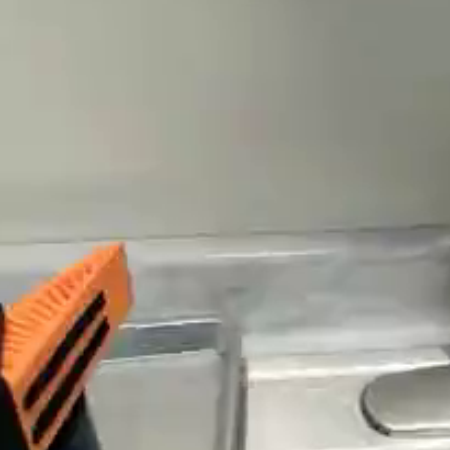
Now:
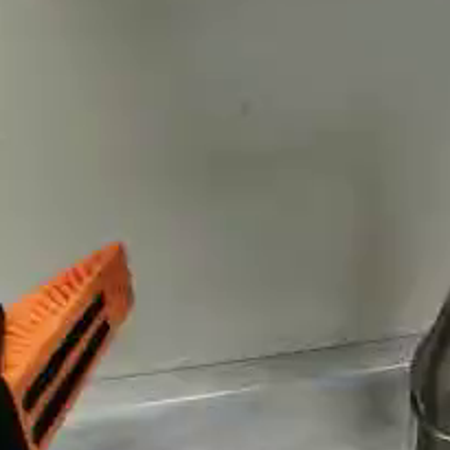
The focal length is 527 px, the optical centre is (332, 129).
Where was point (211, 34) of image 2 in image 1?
out of view
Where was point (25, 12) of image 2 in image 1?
out of view
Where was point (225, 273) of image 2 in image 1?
[358, 147]
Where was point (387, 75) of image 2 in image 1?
out of view
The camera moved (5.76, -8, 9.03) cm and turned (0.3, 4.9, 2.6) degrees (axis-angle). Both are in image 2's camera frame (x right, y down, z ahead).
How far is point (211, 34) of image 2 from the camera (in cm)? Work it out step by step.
Same point in image 1: out of view, so can't triangulate
Depth ≈ 28.7 cm
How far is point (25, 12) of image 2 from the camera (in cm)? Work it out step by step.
Same point in image 1: out of view, so can't triangulate
Depth ≈ 26.6 cm
